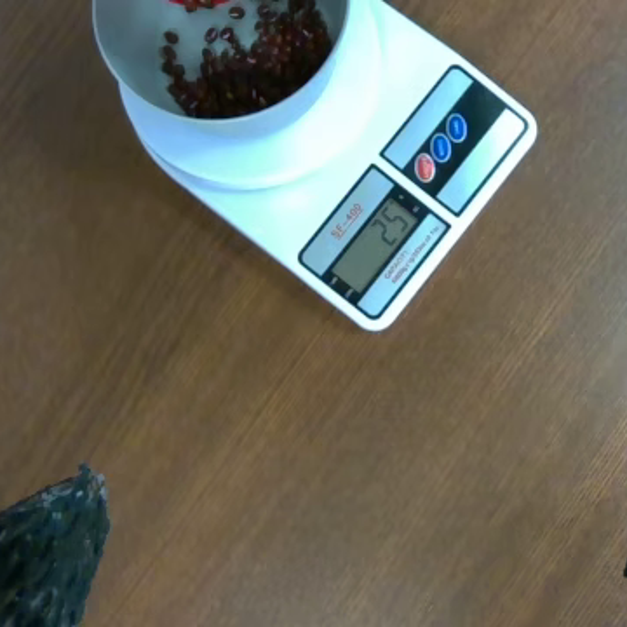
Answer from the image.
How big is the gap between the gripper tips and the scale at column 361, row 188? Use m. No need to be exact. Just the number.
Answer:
0.24
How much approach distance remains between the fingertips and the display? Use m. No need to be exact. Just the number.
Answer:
0.23
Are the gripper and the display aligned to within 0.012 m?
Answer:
No
